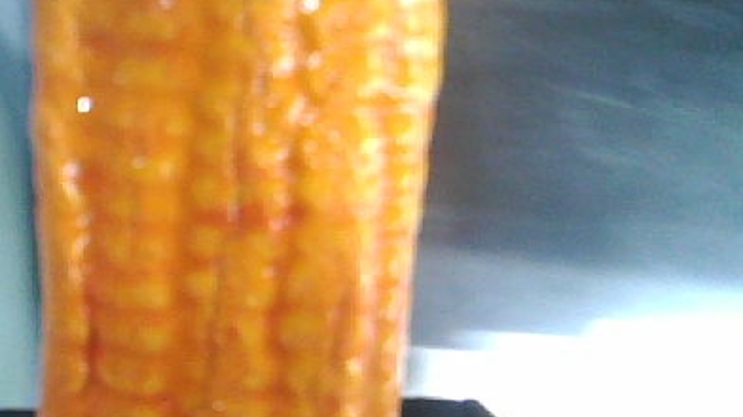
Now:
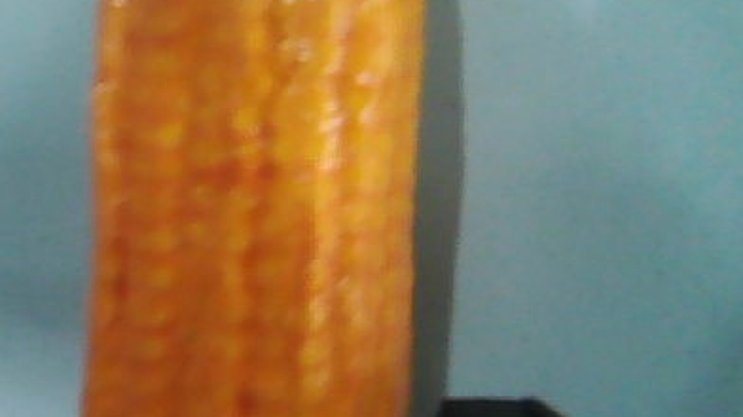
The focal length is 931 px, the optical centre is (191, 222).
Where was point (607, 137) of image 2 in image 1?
out of view
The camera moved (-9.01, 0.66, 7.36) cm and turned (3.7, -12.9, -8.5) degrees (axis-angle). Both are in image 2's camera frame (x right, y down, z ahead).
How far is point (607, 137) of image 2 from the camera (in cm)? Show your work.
In image 1: out of view, so can't triangulate
Depth by eye ≈ 13.2 cm
